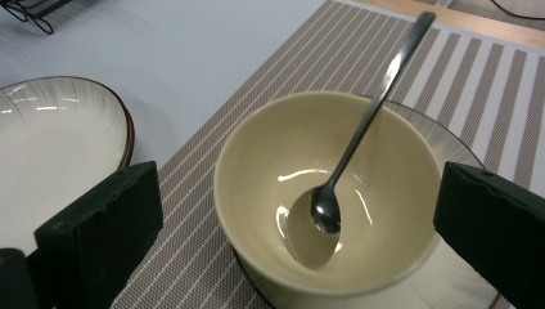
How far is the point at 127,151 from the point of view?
208mm

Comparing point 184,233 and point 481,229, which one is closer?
point 481,229

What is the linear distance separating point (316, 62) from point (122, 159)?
8.60 inches

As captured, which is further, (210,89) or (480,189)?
(210,89)

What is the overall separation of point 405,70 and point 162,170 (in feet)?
0.867

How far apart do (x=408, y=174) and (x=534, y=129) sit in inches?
6.84

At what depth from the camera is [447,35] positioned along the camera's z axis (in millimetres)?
325

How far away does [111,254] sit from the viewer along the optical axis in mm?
63

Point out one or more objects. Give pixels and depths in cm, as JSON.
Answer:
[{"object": "shiny metal spoon", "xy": [360, 135], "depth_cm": 16.8}, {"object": "cream ceramic bowl", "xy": [374, 201], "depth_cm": 19.6}, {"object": "pale plate", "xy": [464, 285], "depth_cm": 16.5}]

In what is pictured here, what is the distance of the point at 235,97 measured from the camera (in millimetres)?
286

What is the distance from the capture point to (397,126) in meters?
0.168

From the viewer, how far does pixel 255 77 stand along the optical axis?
0.988ft

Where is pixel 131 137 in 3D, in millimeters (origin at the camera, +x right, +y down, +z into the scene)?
(-108, -13, 216)

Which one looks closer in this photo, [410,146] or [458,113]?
[410,146]

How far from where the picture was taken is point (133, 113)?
28.1cm

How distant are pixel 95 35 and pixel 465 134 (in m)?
0.443

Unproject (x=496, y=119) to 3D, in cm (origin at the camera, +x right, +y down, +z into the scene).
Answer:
(20.6, -3.2, 25.4)

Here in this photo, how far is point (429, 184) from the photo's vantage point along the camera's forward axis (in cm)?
14.9
